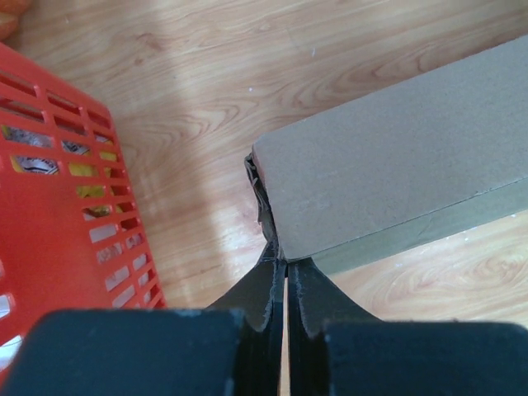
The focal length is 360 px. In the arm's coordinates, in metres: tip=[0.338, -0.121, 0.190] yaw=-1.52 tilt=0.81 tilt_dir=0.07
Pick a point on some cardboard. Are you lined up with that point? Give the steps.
Cardboard: at (498, 134)
Going straight down, the gripper lands at: (290, 204)
Error right in the image ~ 0.081 m
Error up in the image ~ 0.046 m
Image right, in the arm's axes = (cos(yaw), sin(yaw)) = (cos(-1.52), sin(-1.52)) = (0.051, -0.999)
Image up, in the arm's axes = (-sin(yaw), cos(yaw)) = (0.999, 0.051)
Move = error right * image right + error up * image up = 0.081 * (0.051, -0.999) + 0.046 * (0.999, 0.051) = (0.050, -0.079) m
New position = tip + move = (0.338, -0.121) + (0.050, -0.079) = (0.388, -0.200) m
Length of the move = sqrt(0.050**2 + (-0.079)**2) = 0.093 m
Lined up (within 0.02 m)? 0.093 >= 0.02, so no
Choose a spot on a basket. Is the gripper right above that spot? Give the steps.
Basket: at (42, 251)
Going straight down, the gripper lands at: (290, 204)
Error right in the image ~ -0.121 m
Error up in the image ~ -0.010 m
Image right, in the arm's axes = (cos(yaw), sin(yaw)) = (cos(-1.52), sin(-1.52)) = (0.051, -0.999)
Image up, in the arm's axes = (-sin(yaw), cos(yaw)) = (0.999, 0.051)
Move = error right * image right + error up * image up = -0.121 * (0.051, -0.999) + (-0.010) * (0.999, 0.051) = (-0.016, 0.120) m
New position = tip + move = (0.338, -0.121) + (-0.016, 0.120) = (0.322, -0.001) m
Length of the move = sqrt((-0.016)**2 + 0.120**2) = 0.121 m
Lined up (within 0.02 m)? 0.121 >= 0.02, so no
